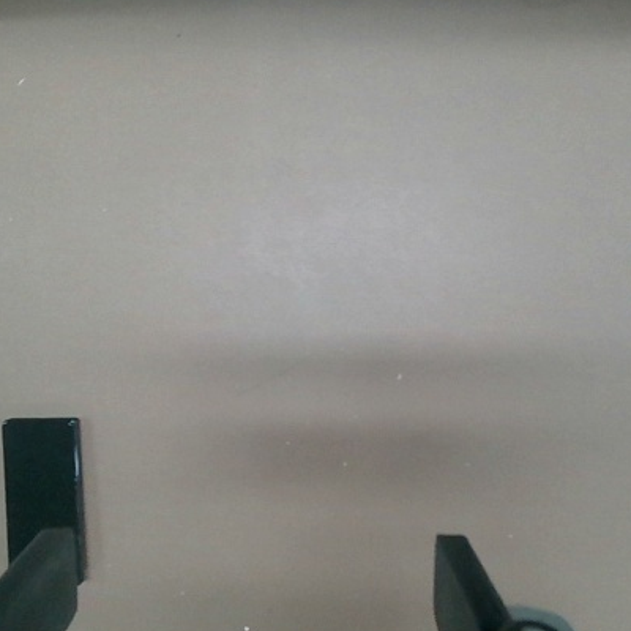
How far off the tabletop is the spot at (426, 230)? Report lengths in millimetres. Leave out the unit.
0
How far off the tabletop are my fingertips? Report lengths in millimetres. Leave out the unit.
388
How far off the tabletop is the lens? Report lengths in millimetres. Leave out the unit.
547
